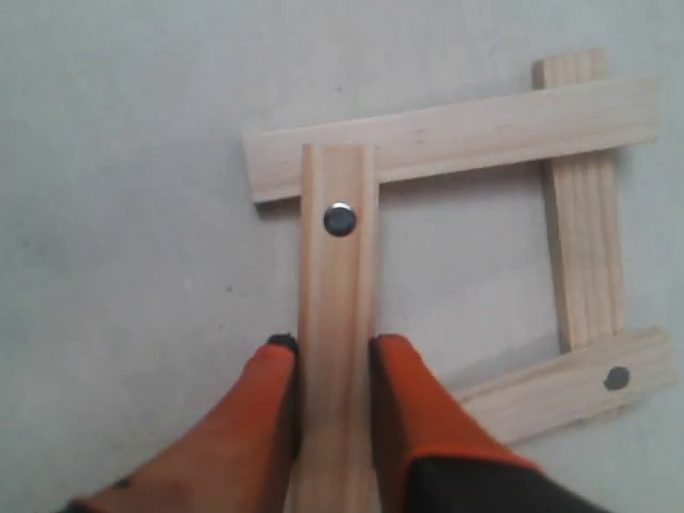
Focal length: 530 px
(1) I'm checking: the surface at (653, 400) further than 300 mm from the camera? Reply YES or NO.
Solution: NO
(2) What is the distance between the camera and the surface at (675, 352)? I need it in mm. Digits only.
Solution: 175
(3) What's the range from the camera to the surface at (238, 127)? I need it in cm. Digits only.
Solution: 13.9
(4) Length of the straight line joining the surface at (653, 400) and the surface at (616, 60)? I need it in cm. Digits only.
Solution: 11.0
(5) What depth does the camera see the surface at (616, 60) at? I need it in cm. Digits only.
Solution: 15.3
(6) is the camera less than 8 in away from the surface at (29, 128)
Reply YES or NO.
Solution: YES
